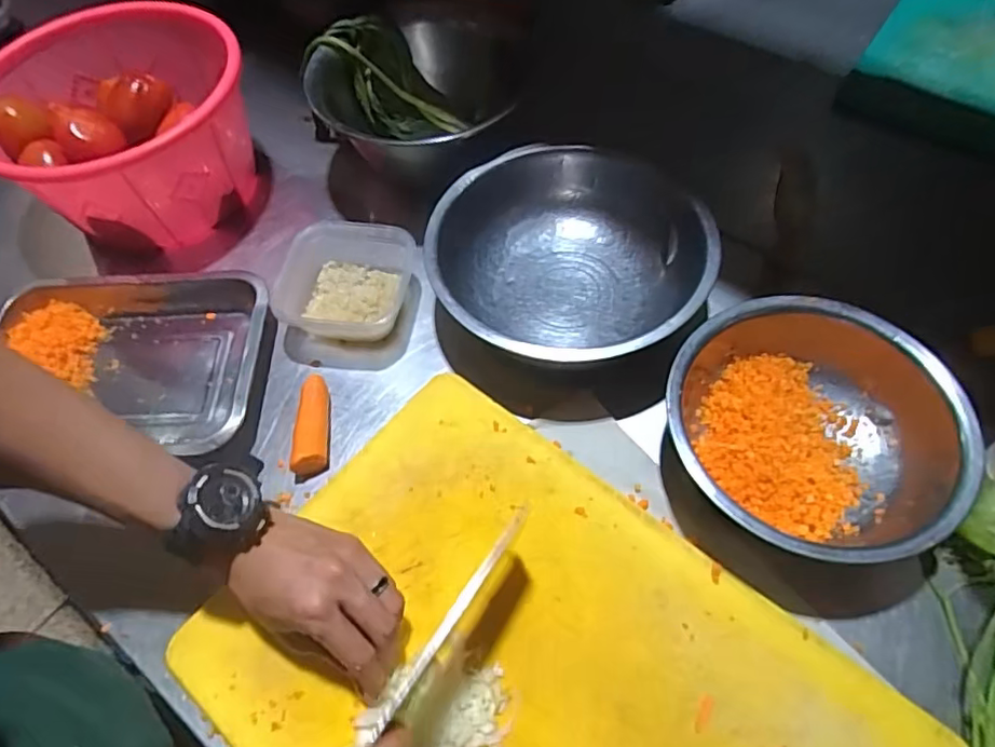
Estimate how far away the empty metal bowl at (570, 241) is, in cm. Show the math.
Opposite edges: (422, 250), (720, 250)
Actual span ≈ 26.3 cm
Span in the image = 720 − 422 = 298 px
Focal length ≈ 630 px
Depth = focal length × actual span ÷ span in the image = 630 × 26.3 ÷ 298 = 55.6 cm
